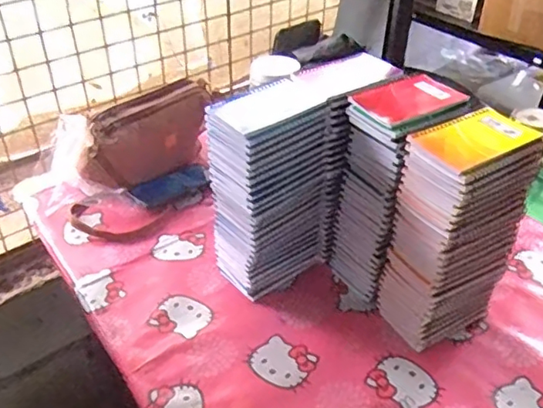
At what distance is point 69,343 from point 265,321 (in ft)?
2.036

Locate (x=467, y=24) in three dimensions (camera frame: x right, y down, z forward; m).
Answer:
(0.428, -0.392, 1.252)

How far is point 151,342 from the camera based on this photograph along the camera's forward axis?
76.6 centimetres

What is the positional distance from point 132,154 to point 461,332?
593 mm

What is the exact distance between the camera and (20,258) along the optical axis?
1132 millimetres

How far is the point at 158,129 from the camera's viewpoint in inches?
38.71

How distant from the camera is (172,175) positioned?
1.032 m

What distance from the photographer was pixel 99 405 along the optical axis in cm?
134.1

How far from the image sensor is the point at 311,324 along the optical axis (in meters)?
0.792

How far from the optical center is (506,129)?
659 mm

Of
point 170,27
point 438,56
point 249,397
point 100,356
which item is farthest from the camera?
point 438,56

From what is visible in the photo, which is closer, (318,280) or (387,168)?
(387,168)

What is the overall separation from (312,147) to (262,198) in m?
0.095

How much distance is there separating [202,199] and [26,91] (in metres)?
0.372

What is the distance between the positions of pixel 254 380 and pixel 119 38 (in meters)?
0.678

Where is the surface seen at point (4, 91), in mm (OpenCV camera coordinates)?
(-460, -193, 970)

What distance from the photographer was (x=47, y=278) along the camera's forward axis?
113.4cm

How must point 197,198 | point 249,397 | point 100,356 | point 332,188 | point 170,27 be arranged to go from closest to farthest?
point 249,397, point 332,188, point 197,198, point 170,27, point 100,356

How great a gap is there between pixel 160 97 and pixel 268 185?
1.173 ft

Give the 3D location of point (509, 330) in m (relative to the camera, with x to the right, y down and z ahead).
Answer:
(0.324, 0.172, 0.783)

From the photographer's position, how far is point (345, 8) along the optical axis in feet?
4.316

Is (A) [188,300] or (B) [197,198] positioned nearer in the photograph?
(A) [188,300]
